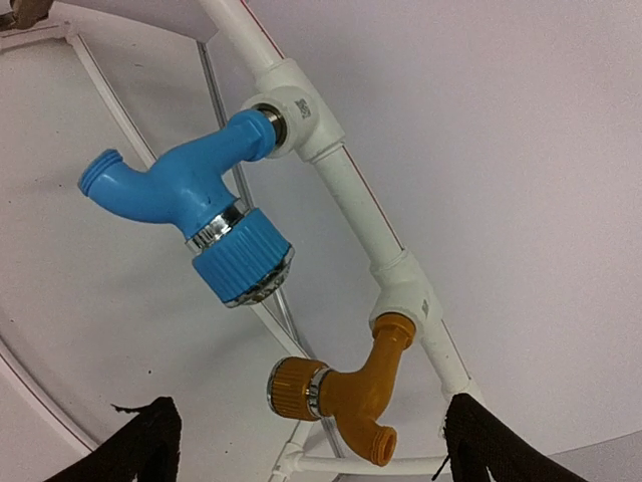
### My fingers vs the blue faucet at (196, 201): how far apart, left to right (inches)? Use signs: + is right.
-1.9

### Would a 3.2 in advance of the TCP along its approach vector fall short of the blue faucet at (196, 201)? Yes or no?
No

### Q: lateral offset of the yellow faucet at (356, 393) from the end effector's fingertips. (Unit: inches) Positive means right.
0.8

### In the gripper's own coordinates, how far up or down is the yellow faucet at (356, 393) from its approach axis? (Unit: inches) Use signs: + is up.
-2.4

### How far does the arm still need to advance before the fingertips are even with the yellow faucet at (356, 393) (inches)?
2.2

